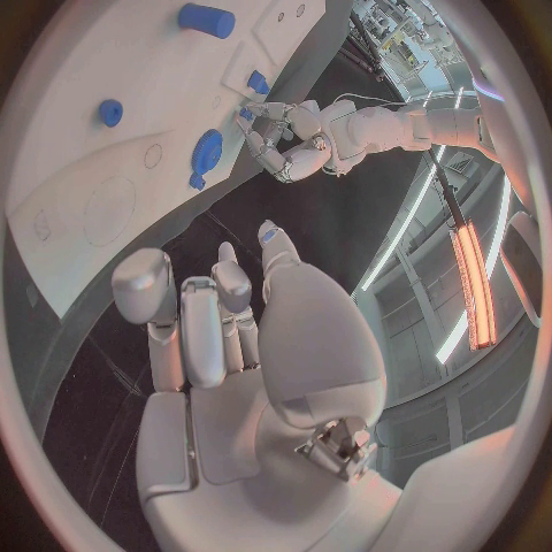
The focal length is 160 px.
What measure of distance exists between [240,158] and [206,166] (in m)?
0.213

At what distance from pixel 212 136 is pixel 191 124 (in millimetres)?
45

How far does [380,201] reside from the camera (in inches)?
33.90

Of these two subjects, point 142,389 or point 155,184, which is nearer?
point 155,184

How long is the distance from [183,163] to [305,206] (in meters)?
0.883

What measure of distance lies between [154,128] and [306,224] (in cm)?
100.1

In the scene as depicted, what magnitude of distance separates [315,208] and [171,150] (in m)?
0.948

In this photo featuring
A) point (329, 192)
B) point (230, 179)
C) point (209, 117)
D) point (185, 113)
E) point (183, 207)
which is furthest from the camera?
point (329, 192)

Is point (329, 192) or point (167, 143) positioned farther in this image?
point (329, 192)

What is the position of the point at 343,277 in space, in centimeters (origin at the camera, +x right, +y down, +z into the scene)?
(62.0, 1.7, 123.2)

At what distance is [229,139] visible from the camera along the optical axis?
25.5 centimetres

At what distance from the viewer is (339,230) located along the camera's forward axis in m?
1.027

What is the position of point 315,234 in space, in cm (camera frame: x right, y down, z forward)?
(32.3, -23.5, 106.0)

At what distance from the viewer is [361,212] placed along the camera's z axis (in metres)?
0.932

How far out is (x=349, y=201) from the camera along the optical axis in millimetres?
912

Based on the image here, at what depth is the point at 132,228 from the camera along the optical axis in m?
0.148

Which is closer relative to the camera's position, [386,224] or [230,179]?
[230,179]

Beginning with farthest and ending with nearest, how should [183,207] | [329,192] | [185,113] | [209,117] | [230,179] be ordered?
[329,192]
[230,179]
[183,207]
[209,117]
[185,113]

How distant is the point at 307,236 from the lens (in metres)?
1.061

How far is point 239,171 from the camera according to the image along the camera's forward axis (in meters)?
0.450

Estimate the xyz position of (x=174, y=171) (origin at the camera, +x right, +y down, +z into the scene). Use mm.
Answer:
(-131, -113, 170)

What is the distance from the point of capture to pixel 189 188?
0.232 metres

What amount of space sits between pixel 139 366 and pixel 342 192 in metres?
1.338
